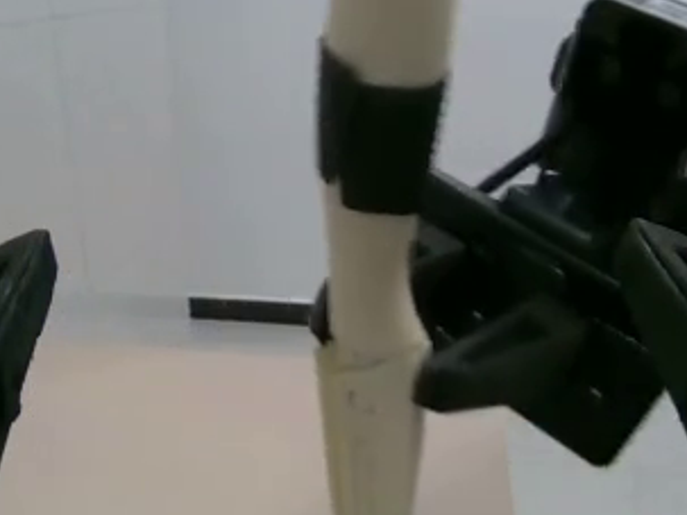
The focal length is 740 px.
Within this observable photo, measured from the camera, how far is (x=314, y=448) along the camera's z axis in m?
0.734

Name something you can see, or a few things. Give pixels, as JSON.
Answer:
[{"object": "utensil", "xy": [372, 332]}]

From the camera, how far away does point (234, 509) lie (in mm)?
643

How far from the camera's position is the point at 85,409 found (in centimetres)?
77.0

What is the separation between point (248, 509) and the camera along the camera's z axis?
0.644 meters

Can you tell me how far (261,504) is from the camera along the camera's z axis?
25.65 inches

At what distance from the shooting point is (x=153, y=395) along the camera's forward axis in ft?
2.628

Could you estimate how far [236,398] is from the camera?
80.7 centimetres

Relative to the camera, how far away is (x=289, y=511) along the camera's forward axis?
64.6cm
